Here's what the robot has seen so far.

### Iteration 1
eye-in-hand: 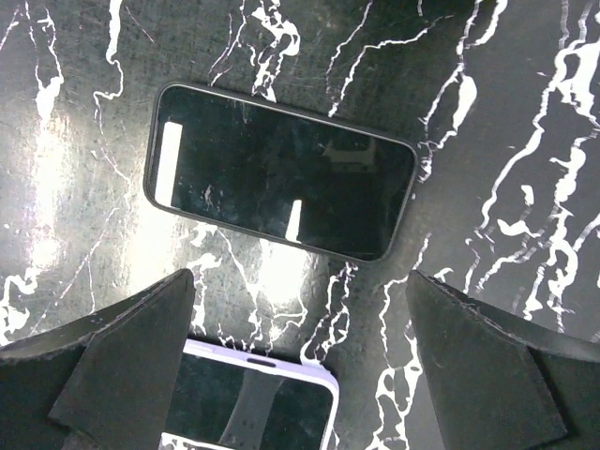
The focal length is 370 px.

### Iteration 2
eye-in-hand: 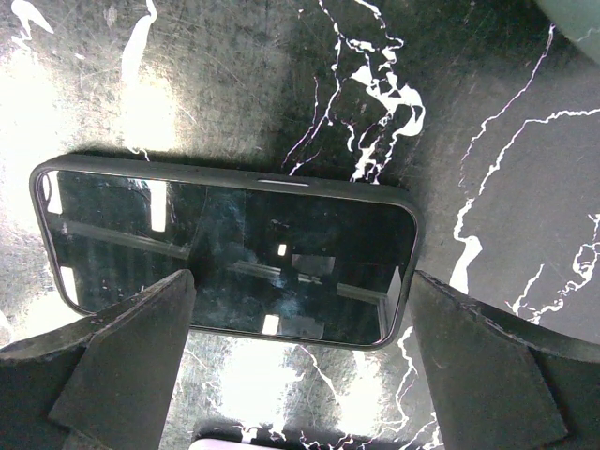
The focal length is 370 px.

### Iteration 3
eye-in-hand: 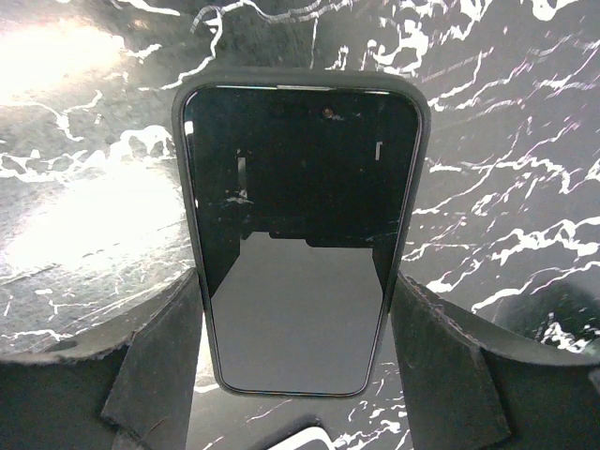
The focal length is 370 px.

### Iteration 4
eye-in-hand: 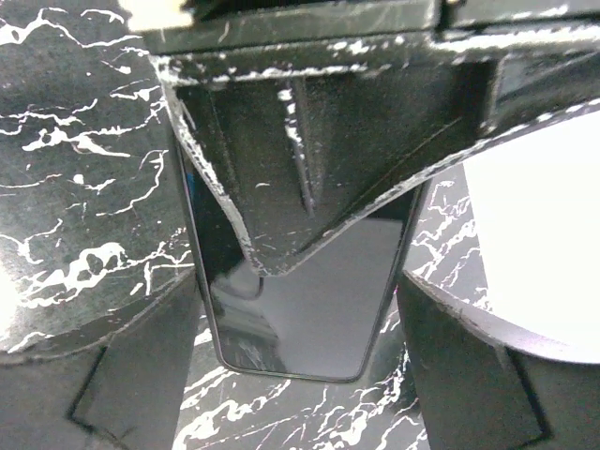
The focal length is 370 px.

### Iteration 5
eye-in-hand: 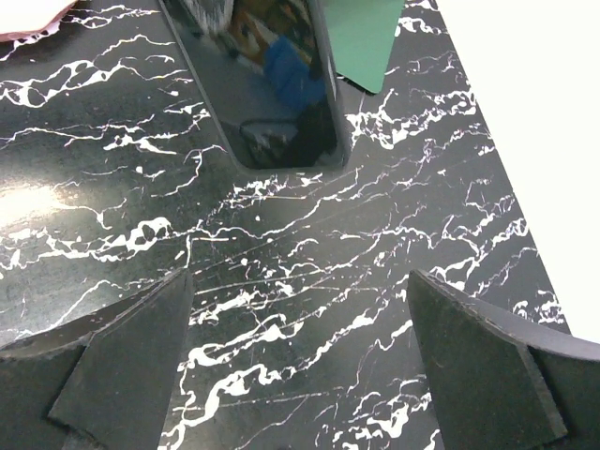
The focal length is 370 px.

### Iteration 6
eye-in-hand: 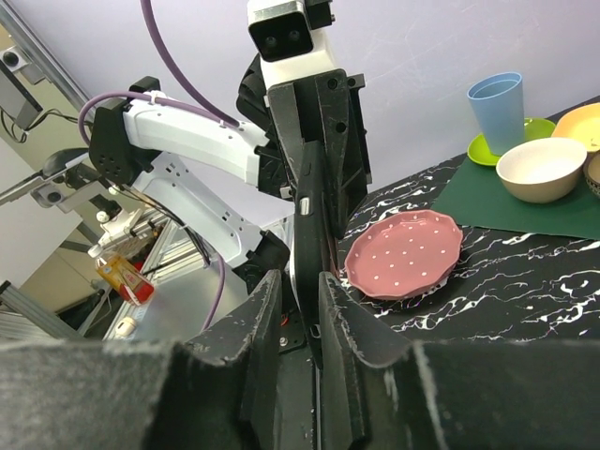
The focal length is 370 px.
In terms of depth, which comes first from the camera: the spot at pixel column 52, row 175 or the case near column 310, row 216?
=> case near column 310, row 216
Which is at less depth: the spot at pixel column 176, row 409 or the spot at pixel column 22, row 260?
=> spot at pixel column 176, row 409
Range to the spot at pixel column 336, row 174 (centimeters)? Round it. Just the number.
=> 25
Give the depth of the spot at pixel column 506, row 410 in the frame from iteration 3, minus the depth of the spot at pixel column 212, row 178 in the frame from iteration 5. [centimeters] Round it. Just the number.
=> -32
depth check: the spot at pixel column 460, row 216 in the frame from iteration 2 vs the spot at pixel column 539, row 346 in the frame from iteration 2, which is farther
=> spot at pixel column 460, row 216 in the frame from iteration 2
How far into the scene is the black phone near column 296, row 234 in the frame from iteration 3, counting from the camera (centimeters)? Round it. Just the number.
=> 13
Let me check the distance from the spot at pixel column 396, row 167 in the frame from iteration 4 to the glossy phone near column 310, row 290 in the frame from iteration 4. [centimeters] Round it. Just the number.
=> 7
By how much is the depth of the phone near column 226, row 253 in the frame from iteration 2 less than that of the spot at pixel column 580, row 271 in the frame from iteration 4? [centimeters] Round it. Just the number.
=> 37
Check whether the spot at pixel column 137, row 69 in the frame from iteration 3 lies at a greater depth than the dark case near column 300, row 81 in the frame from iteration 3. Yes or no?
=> yes
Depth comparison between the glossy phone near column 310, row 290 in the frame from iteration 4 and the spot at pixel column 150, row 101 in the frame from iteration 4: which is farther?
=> spot at pixel column 150, row 101 in the frame from iteration 4
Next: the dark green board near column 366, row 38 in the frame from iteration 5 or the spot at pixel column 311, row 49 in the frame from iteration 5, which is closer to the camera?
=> spot at pixel column 311, row 49 in the frame from iteration 5
